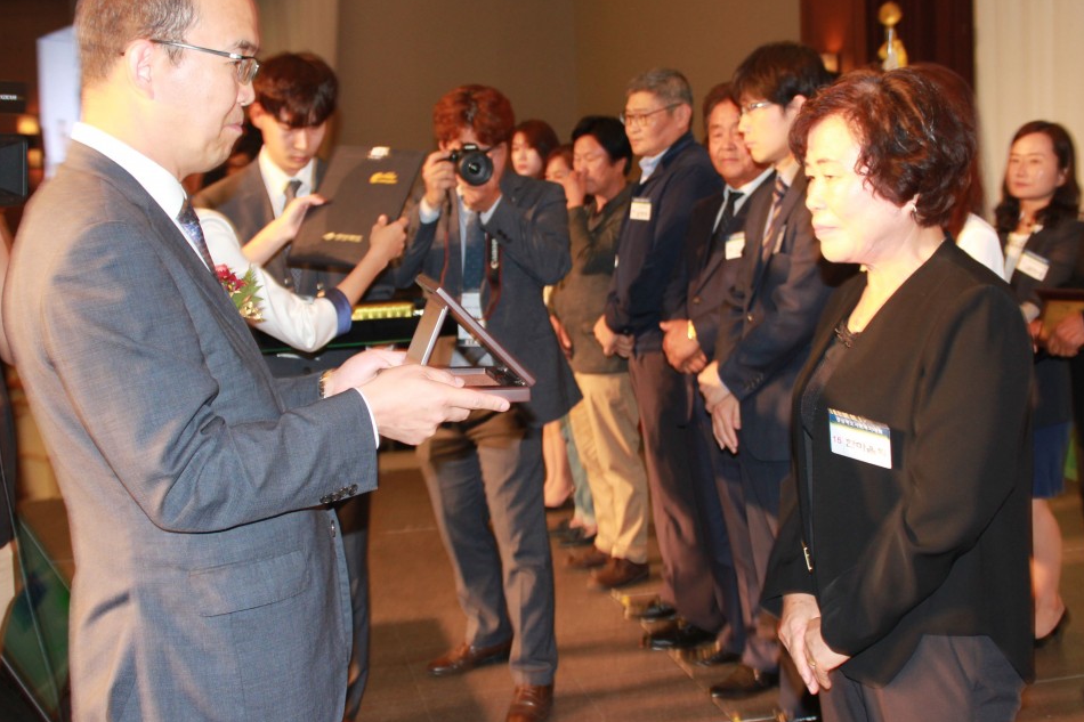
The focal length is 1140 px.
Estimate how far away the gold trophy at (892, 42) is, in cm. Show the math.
Edges: (885, 1), (895, 69)
Actual size: about 35.1 cm
Size in pixels = sqrt((895 - 885)^2 + (69 - 1)^2) = 69 px
Distance from the camera = focal length * actual size / size in pixels = 1140 * 35.1 / 69 = 579.9 cm
